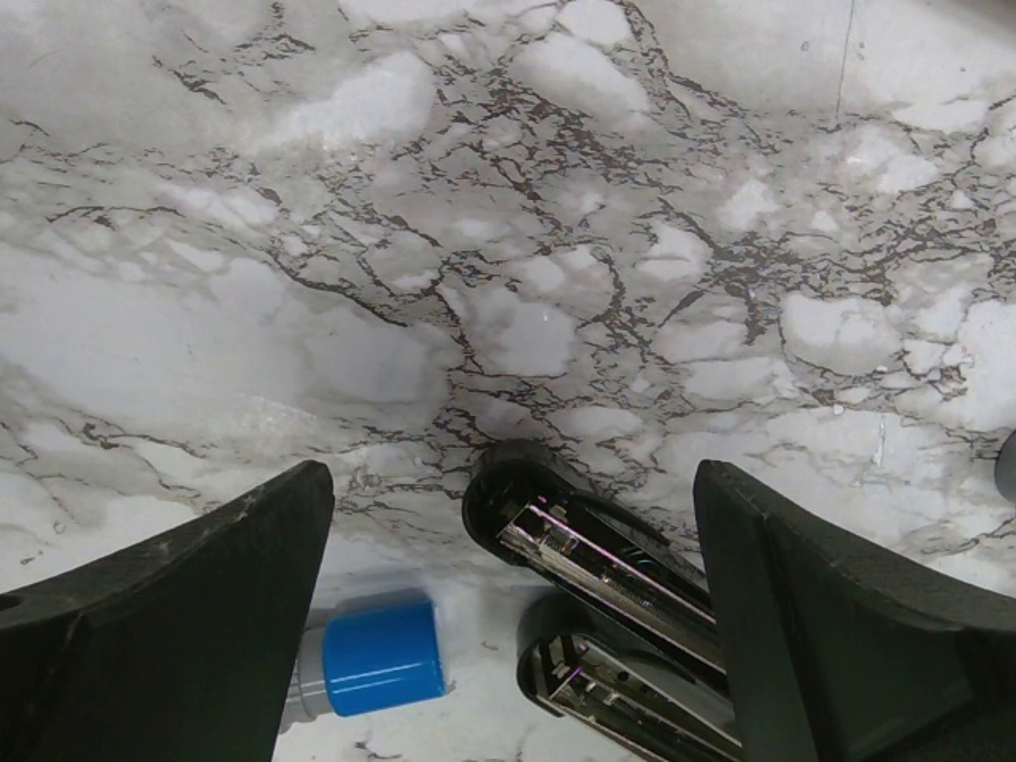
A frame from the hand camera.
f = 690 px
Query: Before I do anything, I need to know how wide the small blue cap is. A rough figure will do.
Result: Roughly 3 centimeters.
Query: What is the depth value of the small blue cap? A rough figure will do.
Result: Roughly 19 centimeters.
